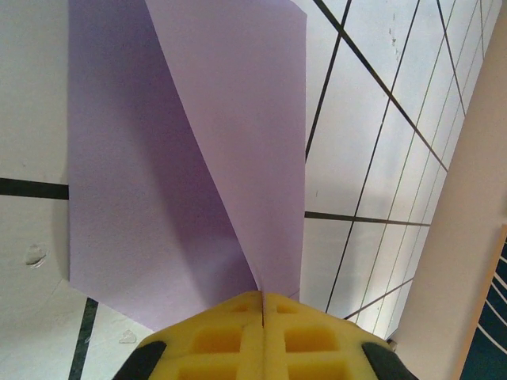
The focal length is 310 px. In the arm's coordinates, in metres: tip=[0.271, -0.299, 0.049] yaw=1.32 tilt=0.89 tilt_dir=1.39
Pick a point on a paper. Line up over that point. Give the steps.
Paper: at (169, 207)
Where the gripper would land: (181, 262)
Offset right in the picture ≈ -0.003 m
Offset up in the picture ≈ 0.022 m
Picture right, in the arm's axes = (cos(yaw), sin(yaw)) = (cos(1.32), sin(1.32)) = (0.248, 0.969)
Picture up, in the arm's axes = (-sin(yaw), cos(yaw)) = (-0.969, 0.248)
Move = offset right × picture right + offset up × picture up = -0.003 × (0.248, 0.969) + 0.022 × (-0.969, 0.248) = (-0.022, 0.003) m
Goal = tip + move = (0.271, -0.299) + (-0.022, 0.003) = (0.249, -0.296) m
Distance to move = √((-0.022)² + 0.003²) = 0.022 m
Lined up before the move (within 0.02 m)? 0.022 ≥ 0.02, so no
